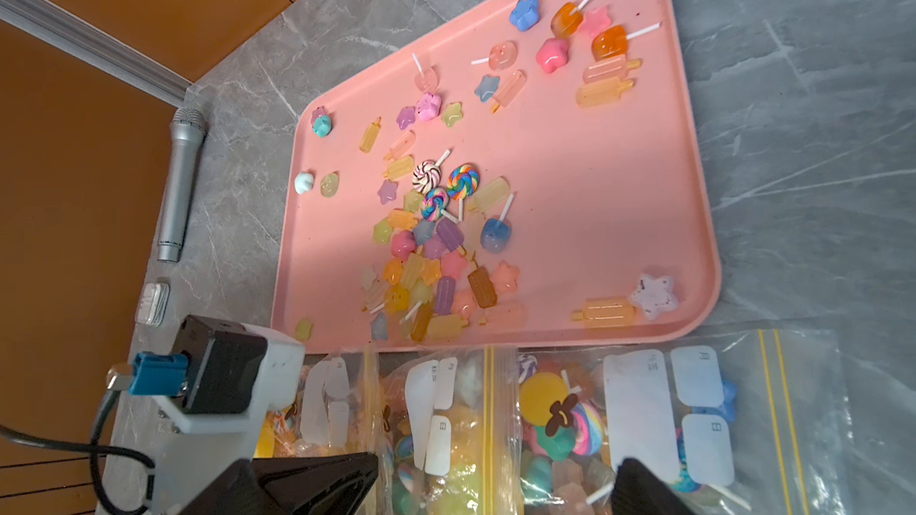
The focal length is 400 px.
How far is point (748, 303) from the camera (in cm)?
20.2
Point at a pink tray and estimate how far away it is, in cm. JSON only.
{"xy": [609, 218], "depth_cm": 24.9}
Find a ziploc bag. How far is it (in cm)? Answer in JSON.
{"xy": [448, 411], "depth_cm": 22.4}
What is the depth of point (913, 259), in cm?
17.3
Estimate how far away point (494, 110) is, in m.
0.320
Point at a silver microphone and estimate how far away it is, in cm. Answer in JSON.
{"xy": [188, 125], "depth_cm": 63.0}
